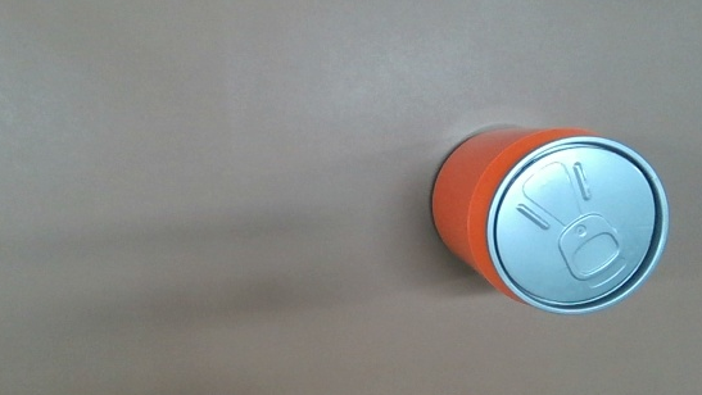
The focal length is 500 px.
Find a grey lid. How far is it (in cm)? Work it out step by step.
Position in the image: (578, 218)
Edge pixels: (488, 224), (667, 224)
Span in the image = 667 - 488 = 179 px
Physical span ≈ 16.4 cm
Depth = focal length * physical span / span in the image = 500 * 16.4 / 179 = 45.8 cm
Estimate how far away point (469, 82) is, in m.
0.616
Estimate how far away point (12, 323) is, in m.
0.686
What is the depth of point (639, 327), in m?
0.671
